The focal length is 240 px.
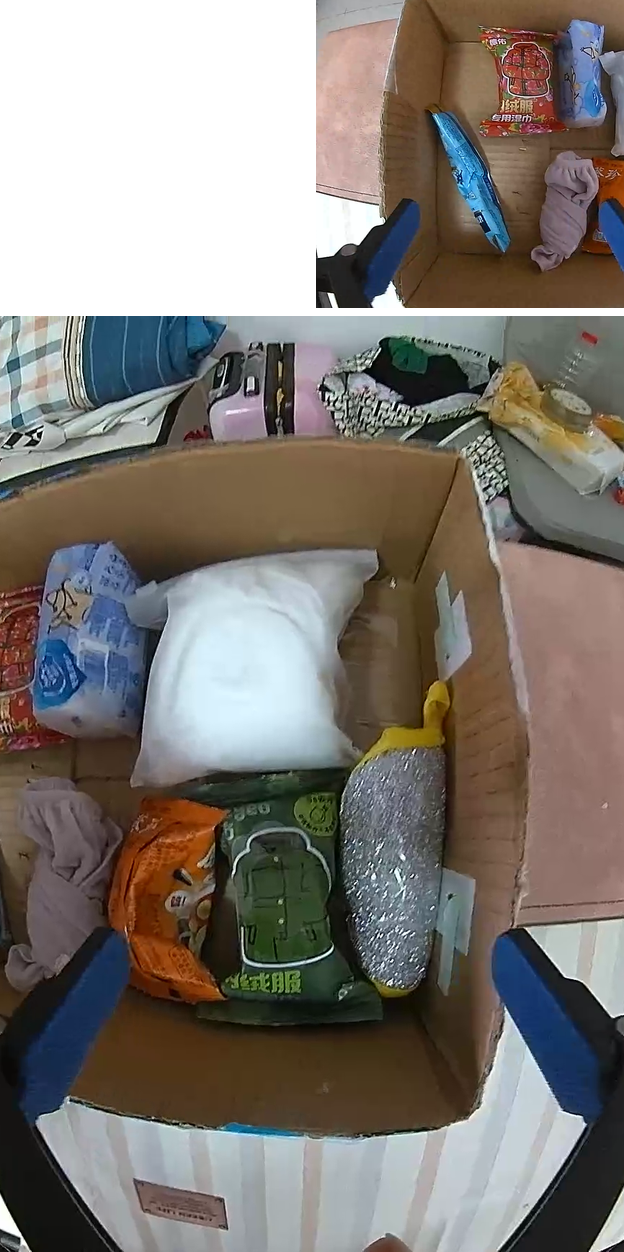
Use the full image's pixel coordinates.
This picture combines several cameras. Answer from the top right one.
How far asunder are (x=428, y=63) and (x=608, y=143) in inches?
8.42

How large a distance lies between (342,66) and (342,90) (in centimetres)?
3.8

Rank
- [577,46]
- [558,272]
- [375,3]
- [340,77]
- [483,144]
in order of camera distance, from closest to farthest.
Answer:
[577,46], [558,272], [483,144], [340,77], [375,3]

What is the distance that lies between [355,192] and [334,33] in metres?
0.241

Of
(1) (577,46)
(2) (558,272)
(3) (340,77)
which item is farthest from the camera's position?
(3) (340,77)

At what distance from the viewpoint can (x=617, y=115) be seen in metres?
0.207

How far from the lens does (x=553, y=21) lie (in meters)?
0.190

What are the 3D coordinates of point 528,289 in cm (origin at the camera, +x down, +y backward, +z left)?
(12.0, -17.7, -4.6)

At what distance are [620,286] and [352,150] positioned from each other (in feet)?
1.103

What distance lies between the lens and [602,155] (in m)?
0.235

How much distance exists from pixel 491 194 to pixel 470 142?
2.28 inches

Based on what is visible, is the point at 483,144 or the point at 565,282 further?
the point at 483,144

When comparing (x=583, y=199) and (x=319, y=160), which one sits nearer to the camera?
(x=583, y=199)

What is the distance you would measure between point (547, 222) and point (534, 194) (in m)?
0.039

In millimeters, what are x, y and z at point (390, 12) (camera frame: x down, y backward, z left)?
(-753, -1076, 471)

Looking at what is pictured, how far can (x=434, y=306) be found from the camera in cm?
15.9

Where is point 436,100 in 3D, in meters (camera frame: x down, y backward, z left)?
(-0.057, -0.245, 0.037)

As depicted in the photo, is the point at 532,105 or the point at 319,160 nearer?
the point at 532,105

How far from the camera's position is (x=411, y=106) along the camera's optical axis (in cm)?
19.0

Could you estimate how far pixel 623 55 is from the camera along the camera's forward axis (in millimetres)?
190

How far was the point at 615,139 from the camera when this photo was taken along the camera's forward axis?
0.690 feet

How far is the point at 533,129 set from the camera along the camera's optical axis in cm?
21.7

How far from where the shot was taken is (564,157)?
0.201 meters
